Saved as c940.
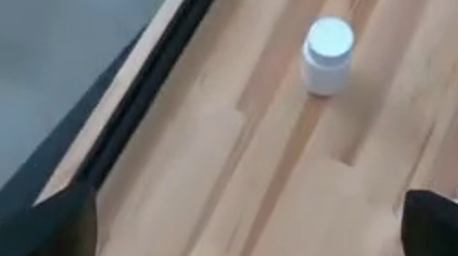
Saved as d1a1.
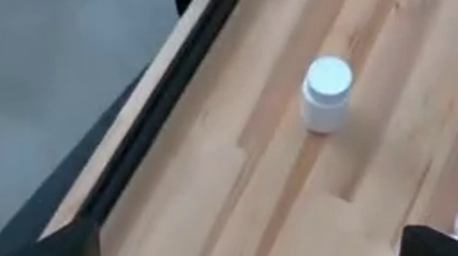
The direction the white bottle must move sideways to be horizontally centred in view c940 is left.
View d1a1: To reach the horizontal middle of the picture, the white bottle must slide left.
